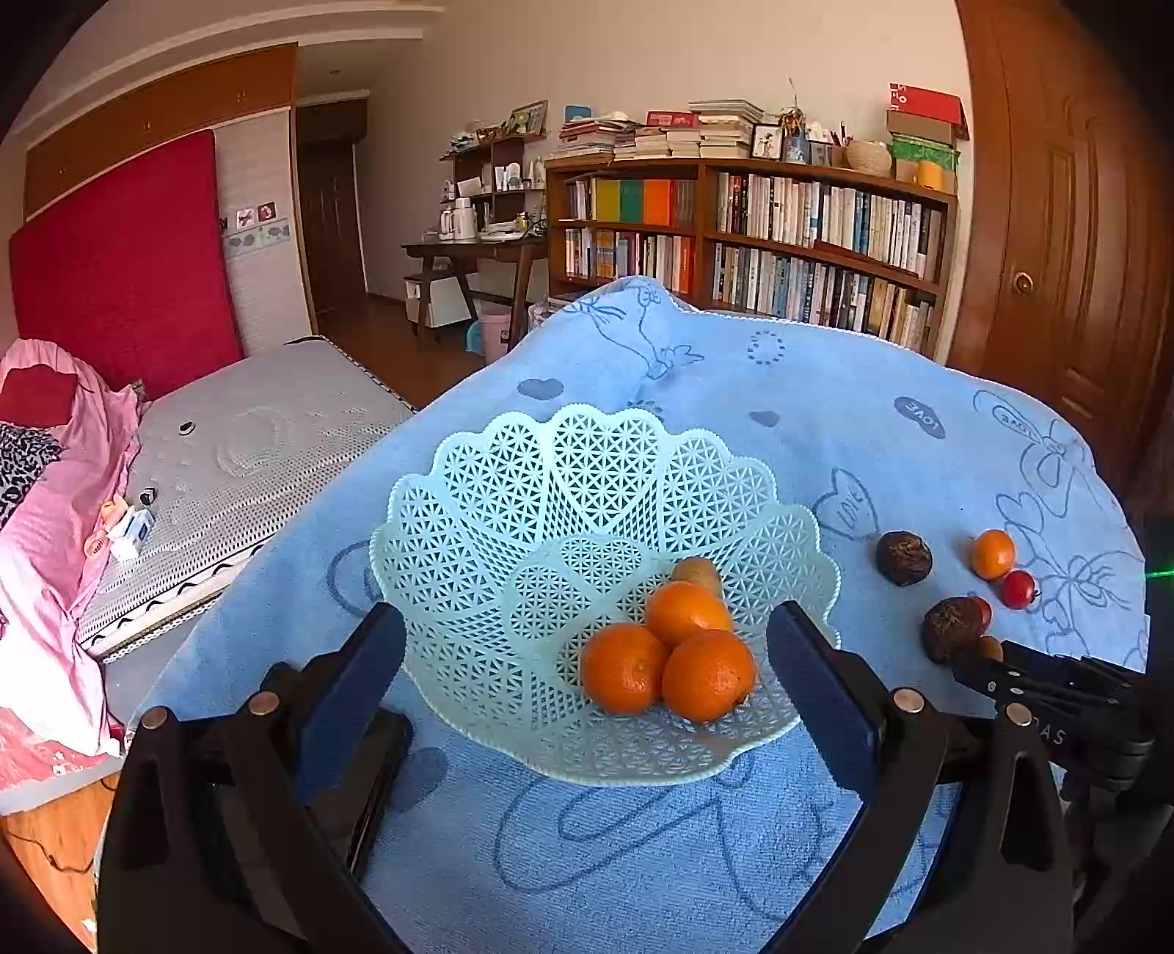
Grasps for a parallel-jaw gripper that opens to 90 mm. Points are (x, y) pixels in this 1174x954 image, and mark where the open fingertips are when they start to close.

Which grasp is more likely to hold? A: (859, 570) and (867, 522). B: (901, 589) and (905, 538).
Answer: B

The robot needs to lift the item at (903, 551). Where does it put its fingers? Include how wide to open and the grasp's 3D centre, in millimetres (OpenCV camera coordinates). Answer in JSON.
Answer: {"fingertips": [[889, 597], [909, 528]], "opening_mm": 78, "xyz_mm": [210, 52, 240]}

